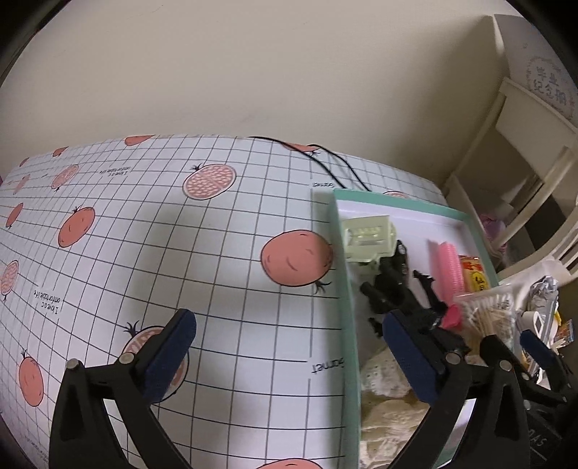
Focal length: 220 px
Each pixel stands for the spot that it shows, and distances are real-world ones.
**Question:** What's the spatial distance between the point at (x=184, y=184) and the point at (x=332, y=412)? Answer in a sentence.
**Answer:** The distance from the point at (x=184, y=184) to the point at (x=332, y=412) is 28.5 cm.

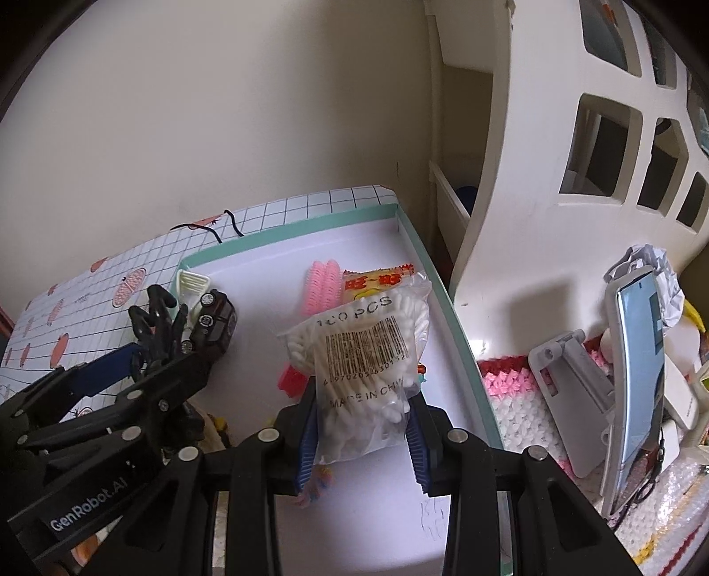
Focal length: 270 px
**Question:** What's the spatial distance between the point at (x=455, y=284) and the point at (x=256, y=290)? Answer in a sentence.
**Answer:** The distance from the point at (x=455, y=284) to the point at (x=256, y=290) is 17.1 cm.

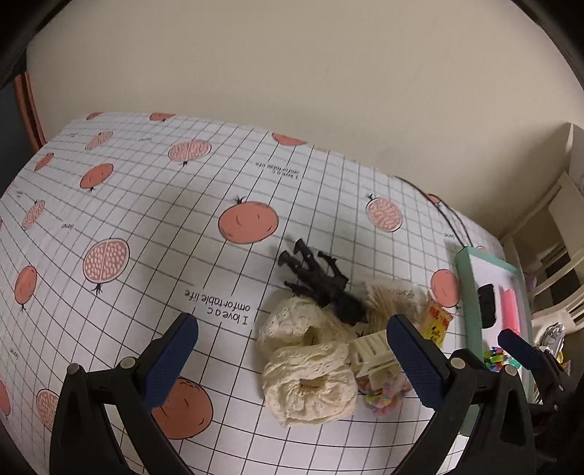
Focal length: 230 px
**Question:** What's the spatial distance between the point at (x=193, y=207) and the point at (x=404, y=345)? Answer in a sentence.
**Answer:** The distance from the point at (x=193, y=207) to the point at (x=404, y=345) is 24.7 cm.

